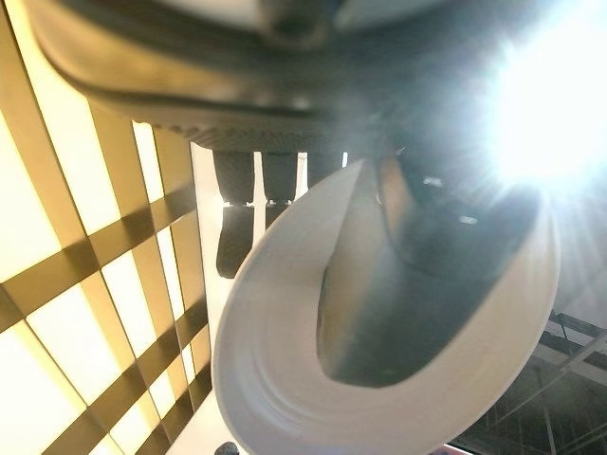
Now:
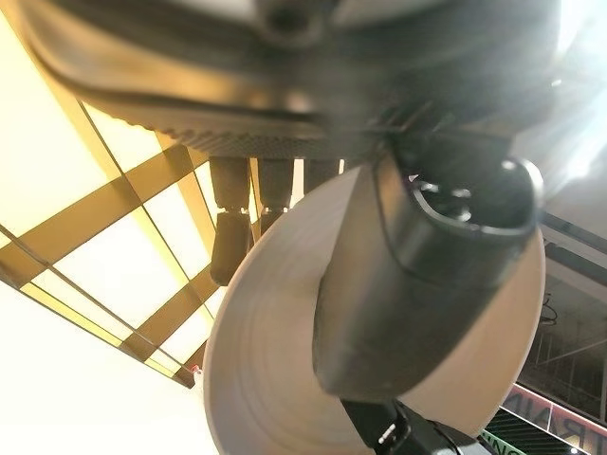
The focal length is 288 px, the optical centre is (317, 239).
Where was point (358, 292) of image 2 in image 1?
moved
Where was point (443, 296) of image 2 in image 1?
on the gripper
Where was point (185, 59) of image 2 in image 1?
on the gripper
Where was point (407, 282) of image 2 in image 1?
on the gripper
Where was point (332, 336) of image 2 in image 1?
moved
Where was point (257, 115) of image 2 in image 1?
on the gripper
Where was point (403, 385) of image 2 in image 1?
on the gripper
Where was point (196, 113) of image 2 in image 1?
on the gripper
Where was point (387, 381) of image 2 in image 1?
on the gripper
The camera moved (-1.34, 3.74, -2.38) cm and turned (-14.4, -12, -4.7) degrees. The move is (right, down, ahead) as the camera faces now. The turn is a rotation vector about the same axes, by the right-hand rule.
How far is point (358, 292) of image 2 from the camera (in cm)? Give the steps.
Same point in image 1: it moved, so can't triangulate
Estimated depth ≈ 6.9 cm
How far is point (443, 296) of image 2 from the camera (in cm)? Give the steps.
Same point in image 1: it moves with the camera, so can't triangulate
Estimated depth ≈ 6.1 cm
